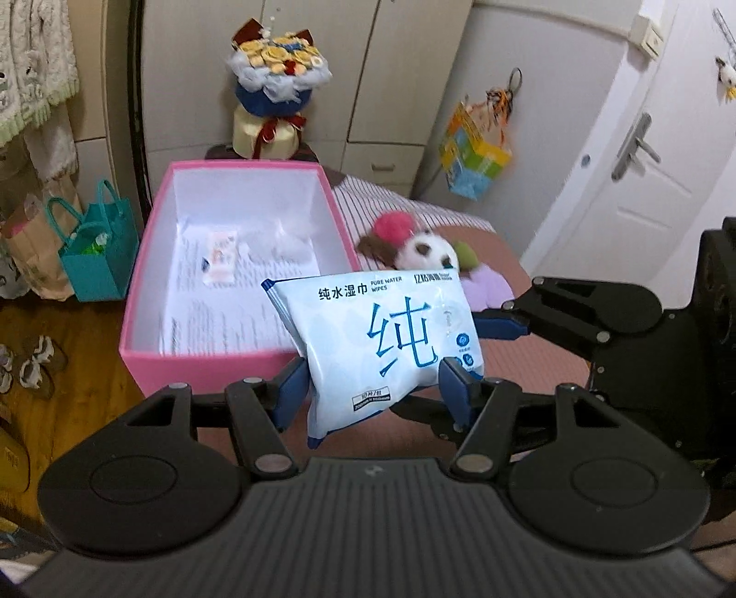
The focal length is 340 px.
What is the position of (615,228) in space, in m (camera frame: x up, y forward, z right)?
(0.183, 0.917, 0.804)

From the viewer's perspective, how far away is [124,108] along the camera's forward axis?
887mm

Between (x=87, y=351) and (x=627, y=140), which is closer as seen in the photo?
(x=627, y=140)

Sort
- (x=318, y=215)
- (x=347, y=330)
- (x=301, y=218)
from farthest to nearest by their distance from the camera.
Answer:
(x=301, y=218), (x=318, y=215), (x=347, y=330)

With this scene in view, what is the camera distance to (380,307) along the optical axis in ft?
0.545

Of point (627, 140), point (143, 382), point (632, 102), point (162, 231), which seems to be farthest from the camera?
point (627, 140)

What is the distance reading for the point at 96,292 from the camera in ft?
2.597

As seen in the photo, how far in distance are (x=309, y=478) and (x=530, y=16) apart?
3.881ft

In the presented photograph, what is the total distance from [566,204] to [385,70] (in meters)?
0.728

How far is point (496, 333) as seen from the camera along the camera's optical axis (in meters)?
0.197

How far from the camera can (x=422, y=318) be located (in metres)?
0.174

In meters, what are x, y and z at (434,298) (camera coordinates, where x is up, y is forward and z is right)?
(-0.008, 0.181, 0.033)

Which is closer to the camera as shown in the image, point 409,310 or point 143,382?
point 409,310

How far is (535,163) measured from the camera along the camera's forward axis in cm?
82.5

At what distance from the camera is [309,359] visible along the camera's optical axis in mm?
144

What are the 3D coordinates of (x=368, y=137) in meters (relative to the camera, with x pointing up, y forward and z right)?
(0.541, 1.191, -0.011)

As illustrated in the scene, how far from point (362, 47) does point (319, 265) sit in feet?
2.851

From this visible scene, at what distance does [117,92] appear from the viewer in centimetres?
80.7

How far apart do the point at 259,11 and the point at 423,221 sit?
0.789 meters

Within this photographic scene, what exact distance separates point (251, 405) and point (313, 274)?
0.367 metres

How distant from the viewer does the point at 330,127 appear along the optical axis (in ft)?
3.620

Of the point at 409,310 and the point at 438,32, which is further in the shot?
the point at 438,32

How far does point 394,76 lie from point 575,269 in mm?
909
